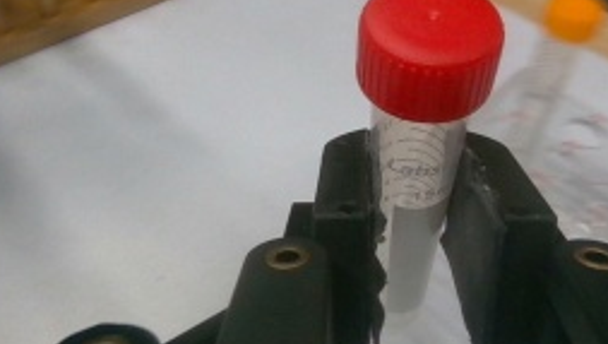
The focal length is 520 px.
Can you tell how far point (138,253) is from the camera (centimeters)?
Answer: 26.1 cm.
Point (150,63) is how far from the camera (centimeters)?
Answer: 35.6 cm.
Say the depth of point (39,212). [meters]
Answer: 0.279 m.
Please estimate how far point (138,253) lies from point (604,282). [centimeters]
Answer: 23.2 cm.
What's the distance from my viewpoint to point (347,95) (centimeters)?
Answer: 33.0 cm.
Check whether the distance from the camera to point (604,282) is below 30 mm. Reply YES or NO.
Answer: NO.
